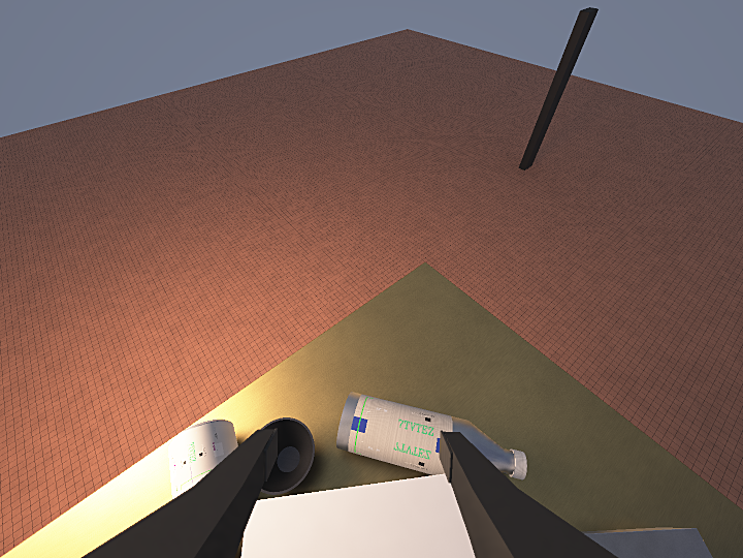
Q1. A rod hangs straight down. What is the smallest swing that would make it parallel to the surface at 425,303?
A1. 90 deg

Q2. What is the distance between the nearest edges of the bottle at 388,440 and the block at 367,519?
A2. 0.5 centimeters

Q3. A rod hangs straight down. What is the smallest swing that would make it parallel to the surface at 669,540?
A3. 90 deg

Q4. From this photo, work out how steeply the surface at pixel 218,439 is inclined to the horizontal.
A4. 45 deg

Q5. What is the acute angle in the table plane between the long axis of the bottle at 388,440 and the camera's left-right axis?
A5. 14 deg

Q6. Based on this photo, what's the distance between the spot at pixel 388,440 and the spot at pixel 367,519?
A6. 9.6 centimeters

